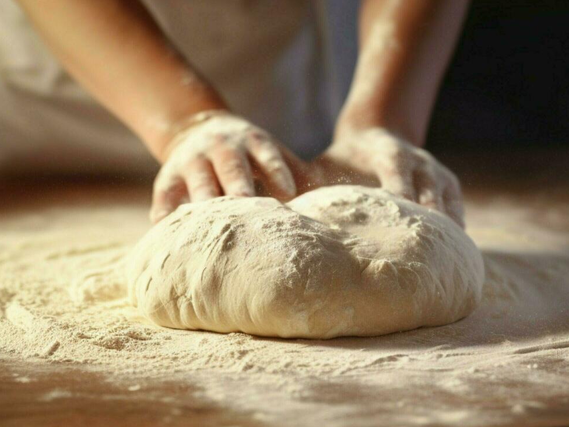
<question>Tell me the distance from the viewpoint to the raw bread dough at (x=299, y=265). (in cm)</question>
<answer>97.0 centimeters.</answer>
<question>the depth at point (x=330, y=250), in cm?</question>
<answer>98.7 centimeters.</answer>
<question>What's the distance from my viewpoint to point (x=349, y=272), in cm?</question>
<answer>97.7 centimeters.</answer>
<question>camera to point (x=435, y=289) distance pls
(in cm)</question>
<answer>99.0 centimeters.</answer>
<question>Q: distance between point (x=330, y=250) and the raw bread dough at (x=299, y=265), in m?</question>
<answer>0.029 meters.</answer>
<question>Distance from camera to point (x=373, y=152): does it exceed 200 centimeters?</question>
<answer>No.</answer>
